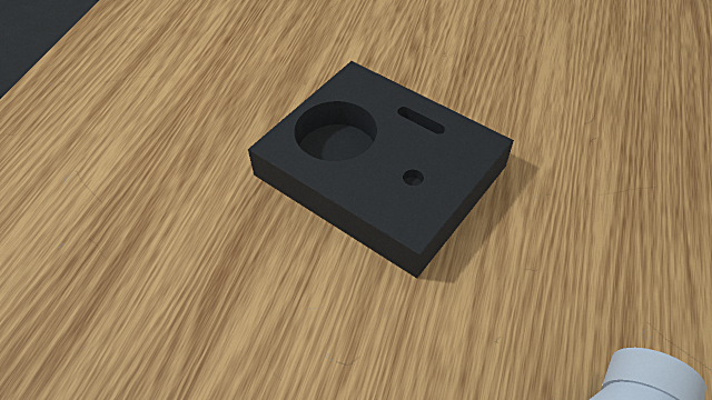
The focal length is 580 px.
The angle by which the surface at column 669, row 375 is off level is 1°.
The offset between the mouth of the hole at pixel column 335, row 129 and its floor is 1.7 centimeters.
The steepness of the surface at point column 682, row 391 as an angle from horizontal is 19°.
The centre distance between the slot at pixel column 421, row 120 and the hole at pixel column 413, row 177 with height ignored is 3.7 centimeters.
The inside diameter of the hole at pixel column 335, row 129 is 4.0 centimeters.
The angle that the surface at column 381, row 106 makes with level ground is 0°.
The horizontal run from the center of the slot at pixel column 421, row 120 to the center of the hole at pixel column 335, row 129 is 4.2 centimeters.
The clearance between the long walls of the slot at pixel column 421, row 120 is 0.7 centimeters.
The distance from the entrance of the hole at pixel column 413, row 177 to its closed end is 0.5 centimeters.
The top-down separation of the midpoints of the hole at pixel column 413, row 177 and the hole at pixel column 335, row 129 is 4.7 centimeters.
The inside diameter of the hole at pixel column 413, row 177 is 1.0 centimeters.
